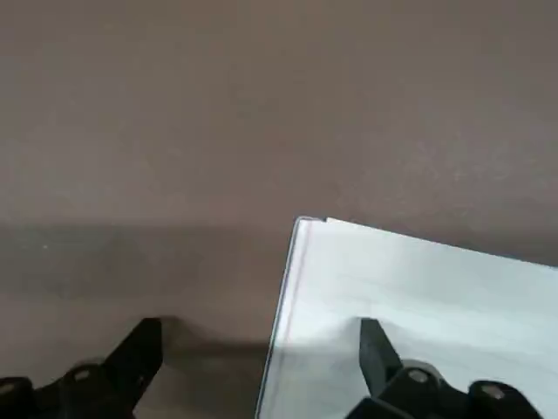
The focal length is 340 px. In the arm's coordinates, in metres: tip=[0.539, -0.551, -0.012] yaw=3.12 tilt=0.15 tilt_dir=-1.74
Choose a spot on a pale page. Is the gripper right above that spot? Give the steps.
Pale page: pixel (418, 287)
Spot straight below the gripper: (262, 324)
Offset right in the picture ≈ 0.066 m
Offset up in the picture ≈ 0.019 m
Picture right, in the arm's axes = (cos(yaw), sin(yaw)) = (cos(3.12), sin(3.12)) = (-1.000, 0.022)
Picture up, in the arm's axes = (-sin(yaw), cos(yaw)) = (-0.022, -1.000)
Move = offset right * picture right + offset up * picture up = 0.066 * (-1.000, 0.022) + 0.019 * (-0.022, -1.000) = (-0.066, -0.018) m
Goal = tip + move = (0.539, -0.551) + (-0.066, -0.018) = (0.473, -0.569) m
Distance to move = sqrt((-0.066)^2 + (-0.018)^2) = 0.068 m
Lined up (within 0.02 m)? 0.068 >= 0.02, so no
